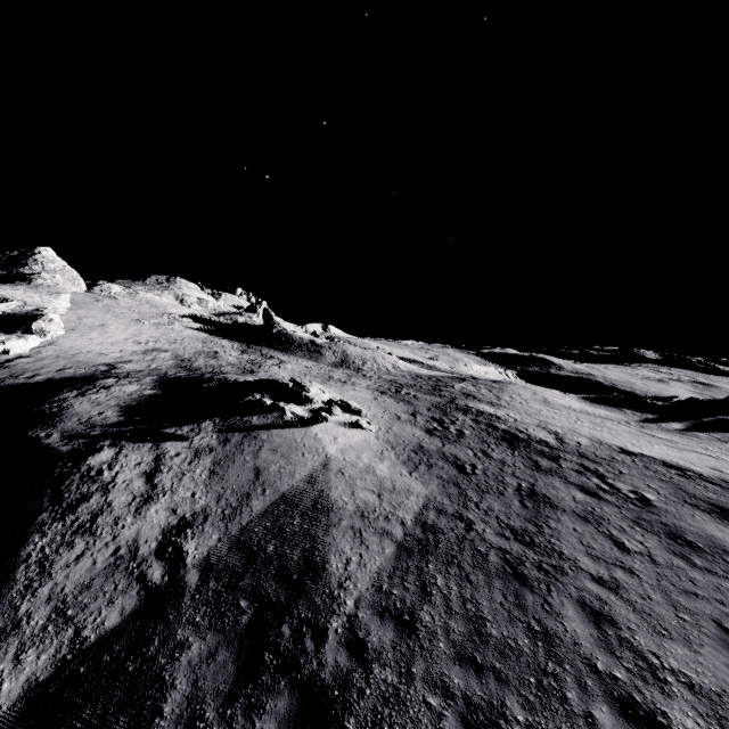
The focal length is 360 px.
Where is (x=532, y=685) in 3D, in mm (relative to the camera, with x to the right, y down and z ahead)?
(2807, 5357, 6090)

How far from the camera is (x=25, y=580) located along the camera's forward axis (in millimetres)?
7602

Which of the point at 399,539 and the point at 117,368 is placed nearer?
the point at 399,539

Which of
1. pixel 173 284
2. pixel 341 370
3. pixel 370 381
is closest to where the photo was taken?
pixel 370 381

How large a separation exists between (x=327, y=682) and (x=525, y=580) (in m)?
4.92

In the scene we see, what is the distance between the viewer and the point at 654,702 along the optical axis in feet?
19.1

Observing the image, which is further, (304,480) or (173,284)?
(173,284)

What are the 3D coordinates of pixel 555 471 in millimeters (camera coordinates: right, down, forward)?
(7700, 4298, 14711)

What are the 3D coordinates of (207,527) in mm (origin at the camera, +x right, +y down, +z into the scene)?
(-4257, 4442, 9906)

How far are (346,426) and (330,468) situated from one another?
167 inches

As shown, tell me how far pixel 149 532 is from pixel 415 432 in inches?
466

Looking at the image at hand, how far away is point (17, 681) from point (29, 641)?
0.67m

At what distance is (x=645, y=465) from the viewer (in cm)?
1652

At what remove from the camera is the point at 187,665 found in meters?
6.34

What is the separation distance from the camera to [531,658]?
21.5 ft

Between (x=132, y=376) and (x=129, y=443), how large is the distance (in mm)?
11698

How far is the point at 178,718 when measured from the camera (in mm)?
5527

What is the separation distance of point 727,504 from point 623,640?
10168 millimetres

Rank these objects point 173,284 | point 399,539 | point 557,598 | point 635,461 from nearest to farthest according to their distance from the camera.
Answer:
point 557,598
point 399,539
point 635,461
point 173,284

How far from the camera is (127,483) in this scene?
10.7 metres

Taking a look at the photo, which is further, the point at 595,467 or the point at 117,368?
the point at 117,368

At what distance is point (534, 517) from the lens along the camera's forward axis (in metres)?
11.1

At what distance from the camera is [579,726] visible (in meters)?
5.49
